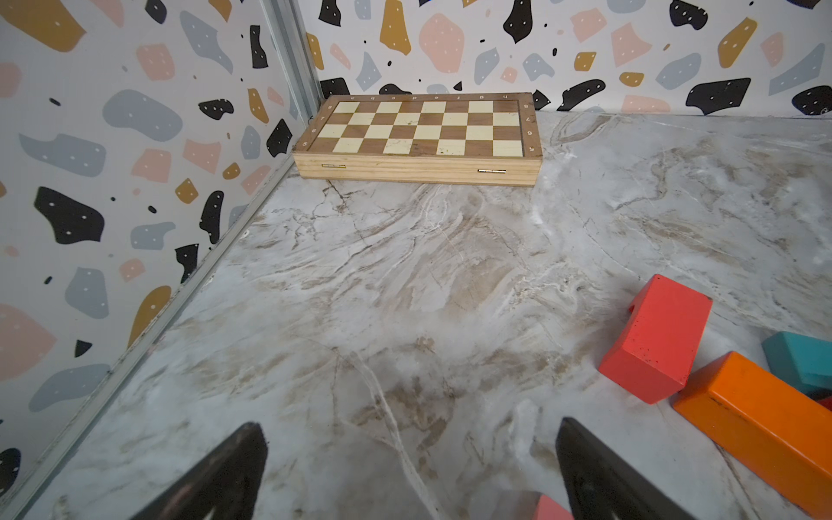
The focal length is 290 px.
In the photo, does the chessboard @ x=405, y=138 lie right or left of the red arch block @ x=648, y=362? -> left
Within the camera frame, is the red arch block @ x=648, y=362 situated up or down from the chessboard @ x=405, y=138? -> down
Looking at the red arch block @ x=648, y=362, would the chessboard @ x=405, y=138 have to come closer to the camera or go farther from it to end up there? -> closer
